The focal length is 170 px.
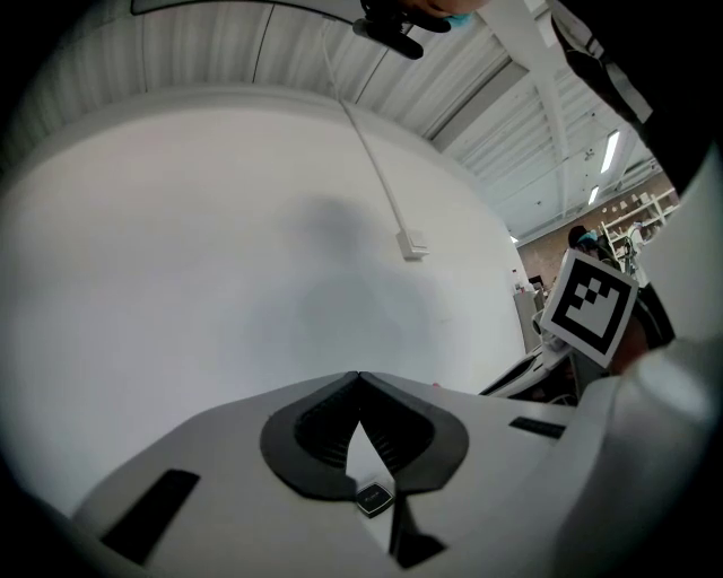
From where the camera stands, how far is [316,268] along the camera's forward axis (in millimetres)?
359

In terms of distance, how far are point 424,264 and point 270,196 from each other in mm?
478

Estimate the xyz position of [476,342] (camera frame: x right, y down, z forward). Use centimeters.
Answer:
(43.4, 20.8, 55.3)

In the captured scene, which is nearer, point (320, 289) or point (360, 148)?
point (320, 289)

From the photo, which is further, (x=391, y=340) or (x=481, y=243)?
(x=481, y=243)

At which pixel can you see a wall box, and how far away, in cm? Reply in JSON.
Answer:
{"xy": [412, 244], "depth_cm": 46.4}

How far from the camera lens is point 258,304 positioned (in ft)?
0.934

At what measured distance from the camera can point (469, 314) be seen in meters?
0.578

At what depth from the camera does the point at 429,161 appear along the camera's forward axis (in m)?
0.933

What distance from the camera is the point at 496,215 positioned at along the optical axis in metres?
1.420

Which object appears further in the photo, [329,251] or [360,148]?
[360,148]

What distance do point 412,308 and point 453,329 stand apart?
0.618 ft

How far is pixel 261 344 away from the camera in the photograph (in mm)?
267

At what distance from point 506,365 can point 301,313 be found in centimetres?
95.3

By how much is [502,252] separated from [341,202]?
128.2cm

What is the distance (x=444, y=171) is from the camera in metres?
1.011

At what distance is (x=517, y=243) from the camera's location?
3296 mm

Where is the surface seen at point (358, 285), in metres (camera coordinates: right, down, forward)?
(-0.005, -0.005, 0.394)
